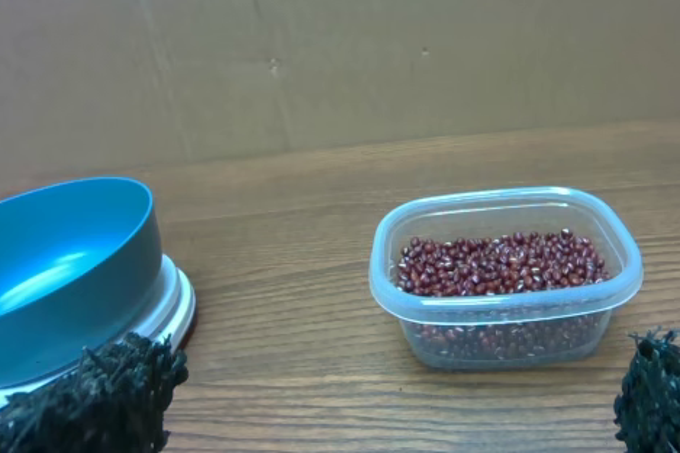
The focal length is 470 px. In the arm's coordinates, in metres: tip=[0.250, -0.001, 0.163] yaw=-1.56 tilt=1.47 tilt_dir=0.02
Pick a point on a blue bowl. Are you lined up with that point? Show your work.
Blue bowl: at (54, 254)
Spot straight below the gripper: below the image
Offset right in the image ≈ -0.293 m
Offset up in the image ≈ 0.228 m
Image right, in the arm's axes = (cos(yaw), sin(yaw)) = (cos(-1.56), sin(-1.56)) = (0.011, -1.000)
Image up, in the arm's axes = (-sin(yaw), cos(yaw)) = (1.000, 0.011)
Move = offset right × image right + offset up × image up = -0.293 × (0.011, -1.000) + 0.228 × (1.000, 0.011) = (0.225, 0.296) m
Goal = tip + move = (0.250, -0.001) + (0.225, 0.296) = (0.475, 0.295) m
Distance to move = √(0.225² + 0.296²) = 0.372 m
Lined up (within 0.02 m)? 0.372 ≥ 0.02, so no
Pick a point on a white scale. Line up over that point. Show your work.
White scale: at (164, 321)
Spot straight below the gripper: below the image
Offset right in the image ≈ -0.186 m
Offset up in the image ≈ 0.173 m
Image right, in the arm's axes = (cos(yaw), sin(yaw)) = (cos(-1.56), sin(-1.56)) = (0.011, -1.000)
Image up, in the arm's axes = (-sin(yaw), cos(yaw)) = (1.000, 0.011)
Move = offset right × image right + offset up × image up = -0.186 × (0.011, -1.000) + 0.173 × (1.000, 0.011) = (0.171, 0.188) m
Goal = tip + move = (0.250, -0.001) + (0.171, 0.188) = (0.421, 0.187) m
Distance to move = √(0.171² + 0.188²) = 0.254 m
Lined up already (within 0.02 m)? 0.254 ≥ 0.02, so no
